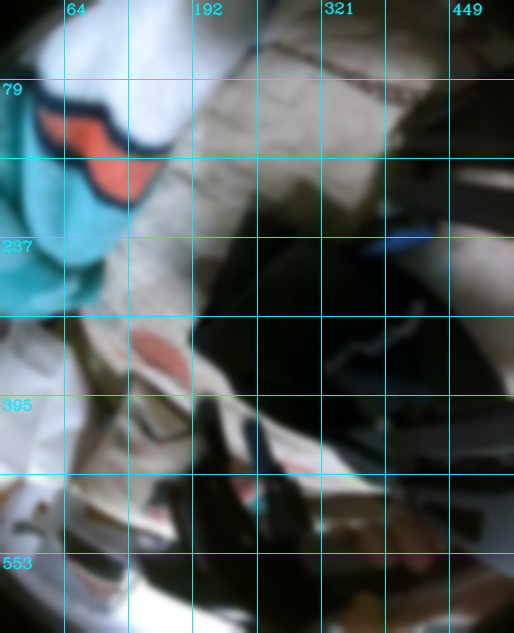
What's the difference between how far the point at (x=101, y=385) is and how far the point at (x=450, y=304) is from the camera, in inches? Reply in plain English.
It's 12.7 in farther away.
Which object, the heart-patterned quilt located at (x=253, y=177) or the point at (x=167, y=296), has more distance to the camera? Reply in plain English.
Farther: the point at (x=167, y=296)
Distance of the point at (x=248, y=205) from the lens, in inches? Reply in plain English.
I'd estimate 4.7 in.
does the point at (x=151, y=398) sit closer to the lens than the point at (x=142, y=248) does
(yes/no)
No.
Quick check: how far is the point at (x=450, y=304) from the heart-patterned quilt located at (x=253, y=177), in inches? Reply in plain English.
The distance is about 4.9 in.
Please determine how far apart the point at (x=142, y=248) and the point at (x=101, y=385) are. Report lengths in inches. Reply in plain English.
16.9 in or so.
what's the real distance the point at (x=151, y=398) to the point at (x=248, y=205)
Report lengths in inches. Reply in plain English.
They're about 14.7 in apart.
